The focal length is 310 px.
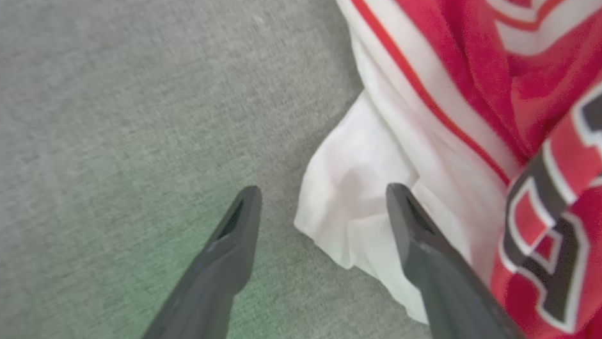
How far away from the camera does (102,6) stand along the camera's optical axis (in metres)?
0.123

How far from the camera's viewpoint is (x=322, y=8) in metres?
0.126

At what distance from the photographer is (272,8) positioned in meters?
0.125

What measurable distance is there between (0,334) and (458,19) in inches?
7.69

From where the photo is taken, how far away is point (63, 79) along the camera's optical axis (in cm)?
11.9

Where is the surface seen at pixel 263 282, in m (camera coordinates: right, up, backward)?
(-0.013, -0.041, -0.119)

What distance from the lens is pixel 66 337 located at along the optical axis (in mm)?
114

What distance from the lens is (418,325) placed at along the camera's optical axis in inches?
4.87

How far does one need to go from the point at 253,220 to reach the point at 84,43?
0.323 feet

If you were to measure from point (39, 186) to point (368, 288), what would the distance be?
0.124 meters

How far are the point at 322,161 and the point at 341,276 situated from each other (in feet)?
0.144

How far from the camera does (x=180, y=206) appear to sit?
0.387ft

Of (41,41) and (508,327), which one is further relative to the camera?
(41,41)

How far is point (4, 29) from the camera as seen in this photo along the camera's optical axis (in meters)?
0.120

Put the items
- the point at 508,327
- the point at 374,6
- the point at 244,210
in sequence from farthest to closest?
the point at 374,6
the point at 244,210
the point at 508,327

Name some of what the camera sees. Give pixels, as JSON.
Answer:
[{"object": "garment", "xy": [558, 117]}]

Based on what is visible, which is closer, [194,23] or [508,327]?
[508,327]

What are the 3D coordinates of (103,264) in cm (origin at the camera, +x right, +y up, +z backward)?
(-6.8, -3.3, -11.5)
